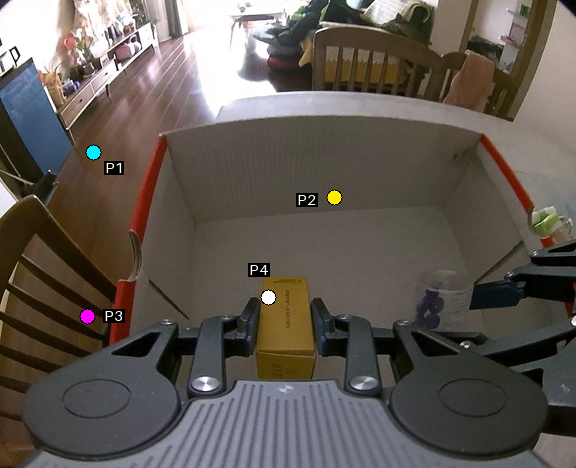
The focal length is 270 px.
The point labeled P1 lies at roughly 59.5 inches from the camera.
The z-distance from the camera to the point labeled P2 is 9.9 inches.
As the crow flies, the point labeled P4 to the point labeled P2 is 5.4 inches.
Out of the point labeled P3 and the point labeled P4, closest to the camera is the point labeled P4.
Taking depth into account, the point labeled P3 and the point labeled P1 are 49.8 inches apart.
